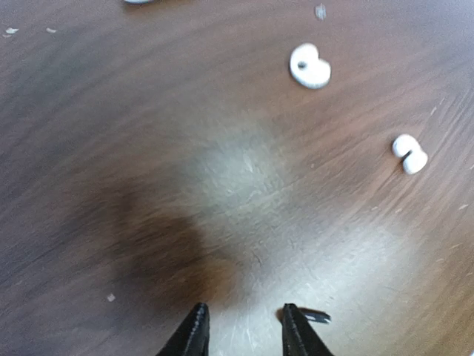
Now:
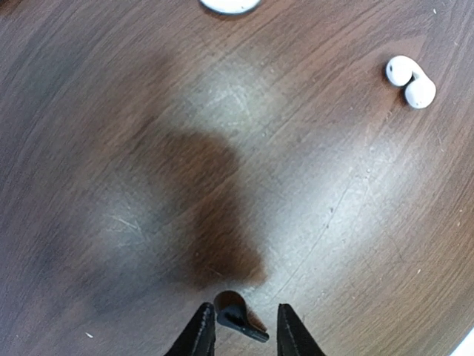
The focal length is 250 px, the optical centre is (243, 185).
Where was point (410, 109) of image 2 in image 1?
[406, 174]
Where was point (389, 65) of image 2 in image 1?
[396, 142]
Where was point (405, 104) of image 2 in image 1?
[402, 170]
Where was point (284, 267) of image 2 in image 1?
[300, 270]
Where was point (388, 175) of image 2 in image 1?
[384, 218]
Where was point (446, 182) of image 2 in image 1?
[427, 236]
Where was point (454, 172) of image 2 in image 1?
[434, 230]
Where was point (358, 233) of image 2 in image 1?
[357, 258]
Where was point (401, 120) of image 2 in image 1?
[397, 182]
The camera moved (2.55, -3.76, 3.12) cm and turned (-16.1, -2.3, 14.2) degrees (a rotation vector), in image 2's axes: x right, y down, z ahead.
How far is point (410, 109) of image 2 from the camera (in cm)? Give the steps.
Same point in image 1: (406, 174)
Lens distortion: too large to triangulate
Depth ≈ 10.4 cm
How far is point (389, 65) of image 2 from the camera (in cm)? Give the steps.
Same point in image 1: (396, 142)
Lens distortion: too large to triangulate
Depth ≈ 9.3 cm
